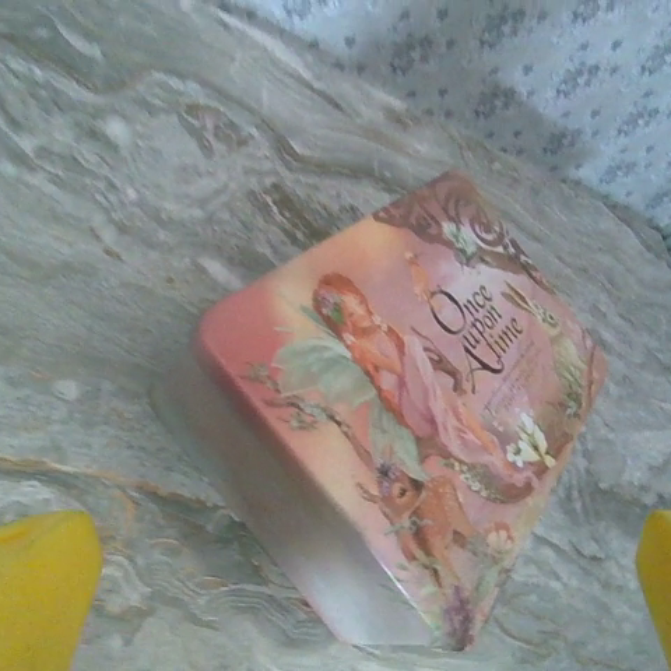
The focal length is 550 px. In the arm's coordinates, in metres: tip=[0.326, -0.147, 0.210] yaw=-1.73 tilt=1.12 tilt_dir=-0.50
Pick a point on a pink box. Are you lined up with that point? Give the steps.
Pink box: at (385, 401)
Spot straight below the gripper: (108, 624)
Offset right in the picture ≈ 0.083 m
Offset up in the picture ≈ 0.091 m
Picture right, in the arm's axes = (cos(yaw), sin(yaw)) = (cos(-1.73), sin(-1.73)) = (-0.159, -0.987)
Picture up, in the arm's axes = (-sin(yaw), cos(yaw)) = (0.987, -0.159)
Move = offset right × picture right + offset up × picture up = 0.083 × (-0.159, -0.987) + 0.091 × (0.987, -0.159) = (0.077, -0.096) m
Goal = tip + move = (0.326, -0.147) + (0.077, -0.096) = (0.403, -0.243) m
Length of the move = √(0.077² + (-0.096)²) = 0.123 m
Lined up (within 0.02 m)? 0.123 ≥ 0.02, so no
